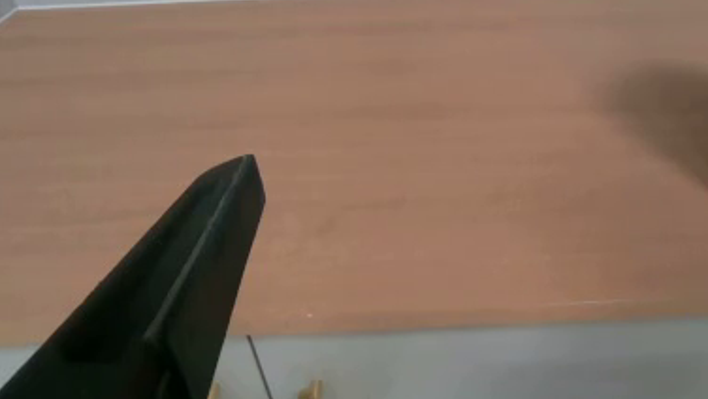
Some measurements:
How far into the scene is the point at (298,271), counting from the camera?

The point at (298,271) sits about 43.0 centimeters away.

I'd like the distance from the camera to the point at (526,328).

The camera is 38.4 centimeters from the point at (526,328).

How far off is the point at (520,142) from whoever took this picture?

52.6 centimeters, roughly.

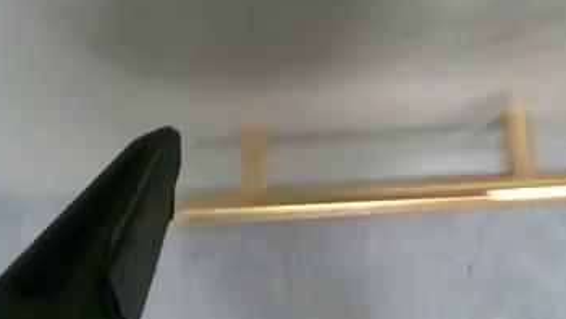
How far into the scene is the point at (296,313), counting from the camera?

The point at (296,313) sits about 60.5 centimeters away.

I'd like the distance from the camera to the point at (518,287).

The camera is 57.6 centimeters from the point at (518,287).

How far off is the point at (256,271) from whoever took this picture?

61.7 centimeters, roughly.

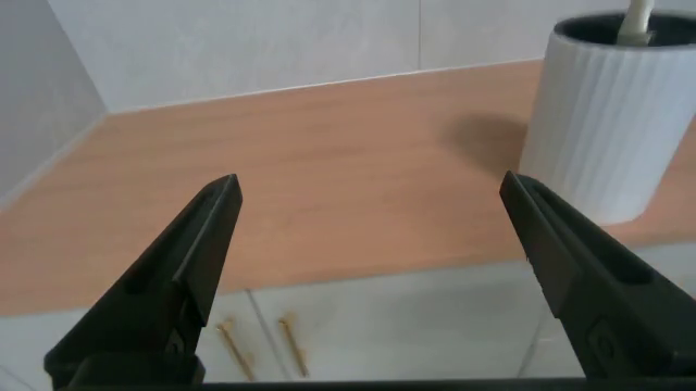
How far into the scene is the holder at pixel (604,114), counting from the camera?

The holder at pixel (604,114) sits about 33.9 centimeters away.

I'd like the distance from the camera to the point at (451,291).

The camera is 43.2 centimeters from the point at (451,291).

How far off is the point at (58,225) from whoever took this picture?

51.4 centimeters, roughly.

